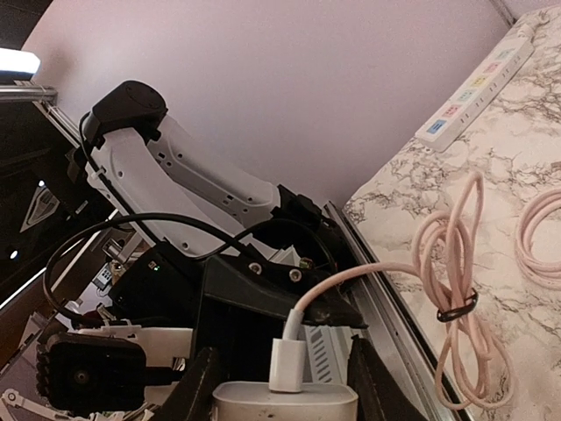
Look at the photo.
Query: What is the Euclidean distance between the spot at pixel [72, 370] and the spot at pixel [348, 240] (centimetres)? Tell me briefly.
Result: Just about 44.6 centimeters.
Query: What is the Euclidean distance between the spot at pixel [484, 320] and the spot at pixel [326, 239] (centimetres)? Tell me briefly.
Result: Just about 28.2 centimeters.
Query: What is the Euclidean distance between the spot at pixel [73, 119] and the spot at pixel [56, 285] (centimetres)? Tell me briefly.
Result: Just about 44.9 centimeters.
